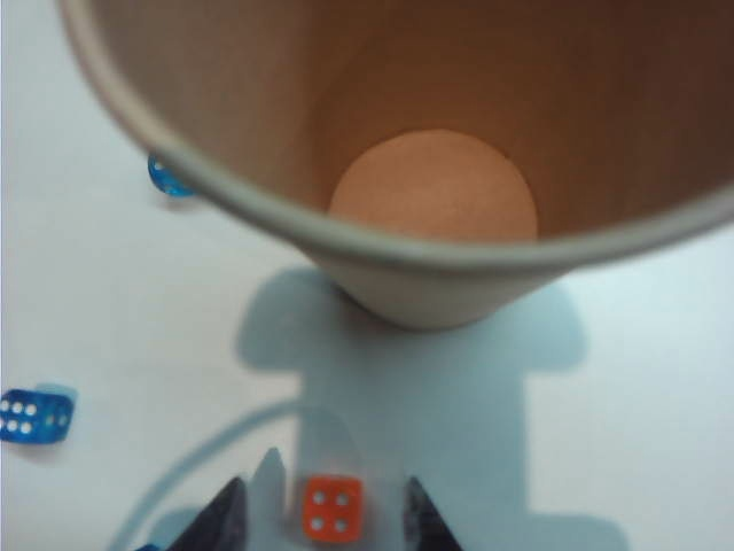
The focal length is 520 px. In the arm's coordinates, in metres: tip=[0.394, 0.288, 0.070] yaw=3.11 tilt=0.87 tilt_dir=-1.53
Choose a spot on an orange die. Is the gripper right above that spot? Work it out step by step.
Orange die: pixel (333, 507)
Where the gripper would land: (337, 473)
Gap right in the picture: about 0.000 m
Gap up in the picture: about -0.007 m
Picture right, in the arm's axes = (cos(yaw), sin(yaw)) = (cos(3.11), sin(3.11)) = (-1.000, 0.032)
Picture up, in the arm's axes = (-sin(yaw), cos(yaw)) = (-0.032, -1.000)
Move = gap right * picture right + gap up * picture up = 0.000 * (-1.000, 0.032) + (-0.007) * (-0.032, -1.000) = (0.000, 0.007) m
Goal = tip + move = (0.394, 0.288) + (0.000, 0.007) = (0.394, 0.295) m
Distance to move = sqrt(0.000^2 + 0.007^2) = 0.007 m
Lined up (within 0.02 m)? 0.007 < 0.02, so yes
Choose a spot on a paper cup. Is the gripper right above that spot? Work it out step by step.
Paper cup: pixel (424, 247)
Where the gripper would land: (337, 473)
Gap right in the picture: about 0.018 m
Gap up in the picture: about 0.020 m
Picture right, in the arm's axes = (cos(yaw), sin(yaw)) = (cos(3.11), sin(3.11)) = (-1.000, 0.032)
Picture up, in the arm's axes = (-sin(yaw), cos(yaw)) = (-0.032, -1.000)
Move = gap right * picture right + gap up * picture up = 0.018 * (-1.000, 0.032) + 0.020 * (-0.032, -1.000) = (-0.019, -0.019) m
Goal = tip + move = (0.394, 0.288) + (-0.019, -0.019) = (0.375, 0.269) m
Distance to move = sqrt((-0.019)^2 + (-0.019)^2) = 0.027 m
Lined up (within 0.02 m)? 0.027 >= 0.02, so no
